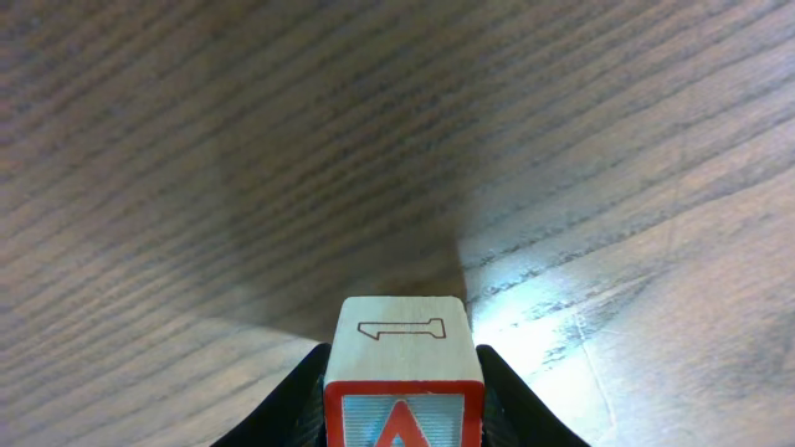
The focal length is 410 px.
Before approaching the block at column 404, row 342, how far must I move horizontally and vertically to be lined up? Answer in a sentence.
The offset is 0.2 centimeters to the right and 1.3 centimeters up.
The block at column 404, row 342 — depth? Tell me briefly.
8.4 centimeters, roughly.
